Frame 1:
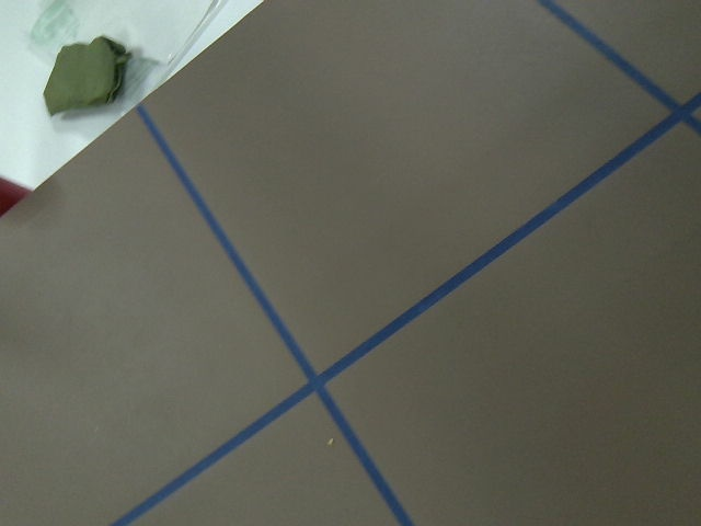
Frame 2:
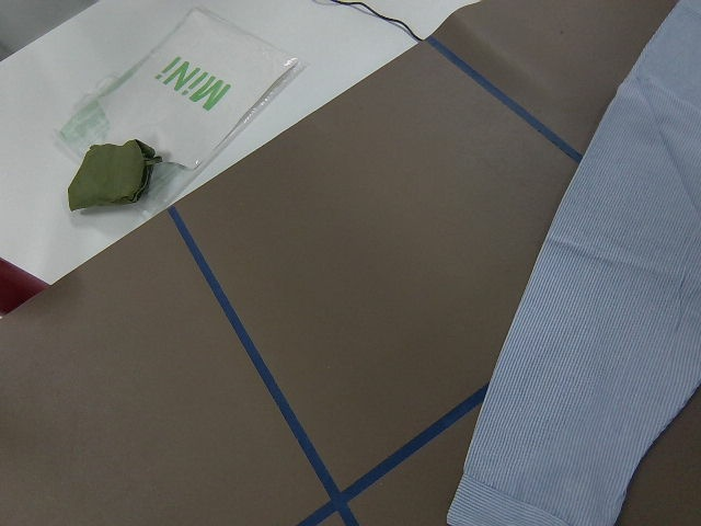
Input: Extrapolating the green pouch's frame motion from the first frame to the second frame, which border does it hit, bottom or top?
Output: bottom
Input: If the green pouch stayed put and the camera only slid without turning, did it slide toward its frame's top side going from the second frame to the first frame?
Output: no
